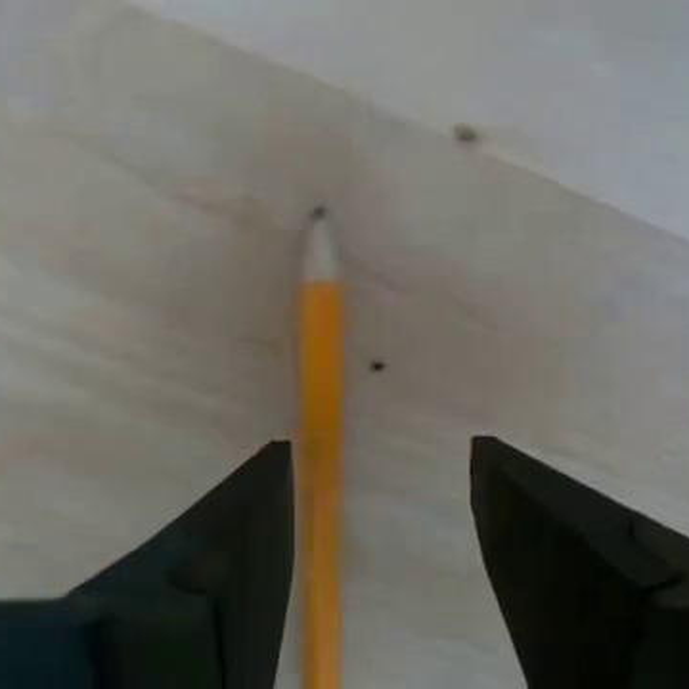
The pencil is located 15 mm from the end effector's fingertips.
